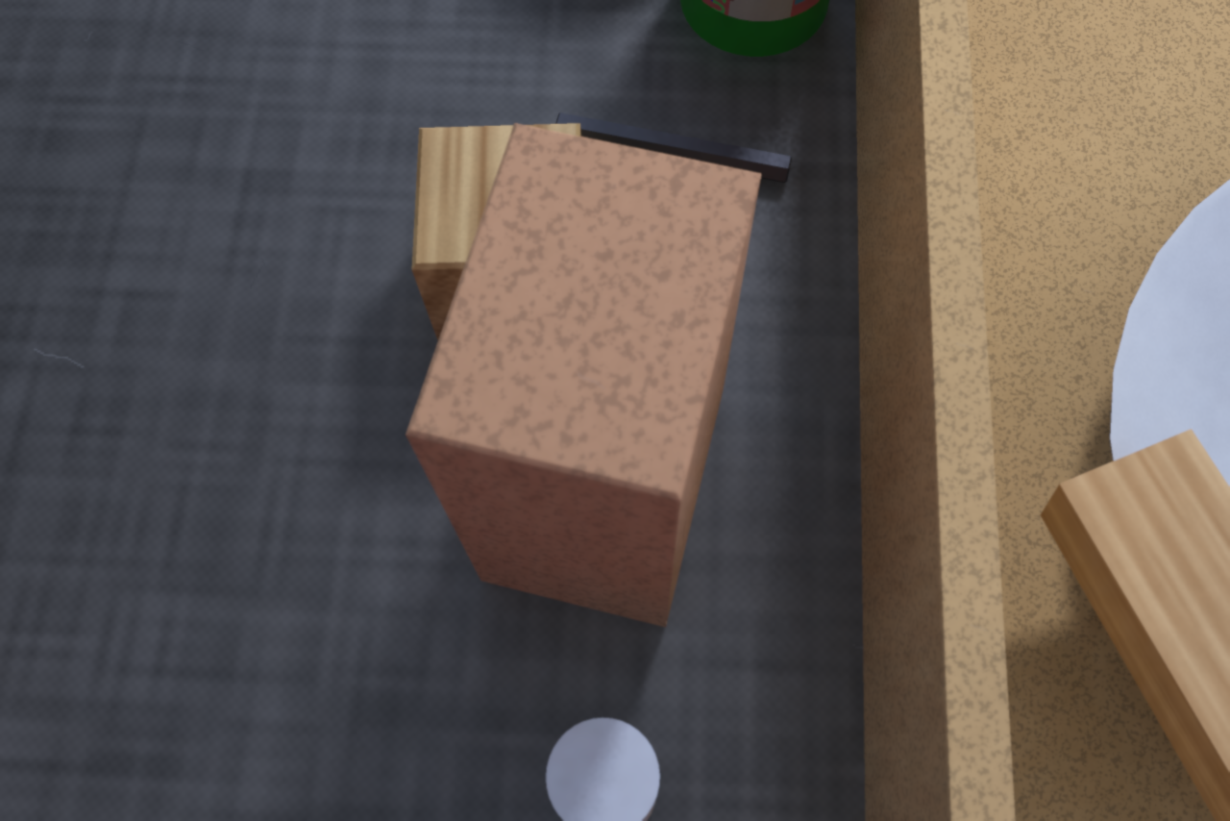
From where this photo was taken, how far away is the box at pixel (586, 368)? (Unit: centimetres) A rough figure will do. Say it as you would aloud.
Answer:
nineteen centimetres
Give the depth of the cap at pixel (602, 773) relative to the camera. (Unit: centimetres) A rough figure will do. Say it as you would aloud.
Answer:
twenty-three centimetres
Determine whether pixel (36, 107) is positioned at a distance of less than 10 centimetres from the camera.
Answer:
no
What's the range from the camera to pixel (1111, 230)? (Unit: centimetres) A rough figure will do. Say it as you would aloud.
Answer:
thirty-one centimetres
